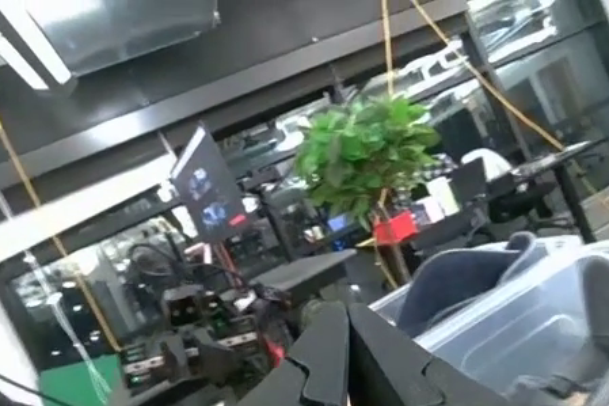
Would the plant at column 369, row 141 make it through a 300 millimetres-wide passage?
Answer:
Yes.
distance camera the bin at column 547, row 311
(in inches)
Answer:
16.5 inches, roughly.
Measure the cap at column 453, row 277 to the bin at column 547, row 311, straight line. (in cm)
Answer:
About 9.1 centimetres apart.
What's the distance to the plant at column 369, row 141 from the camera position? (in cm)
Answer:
Roughly 63.8 centimetres from the viewpoint.
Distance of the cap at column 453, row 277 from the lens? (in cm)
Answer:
The camera is 45.6 centimetres from the cap at column 453, row 277.
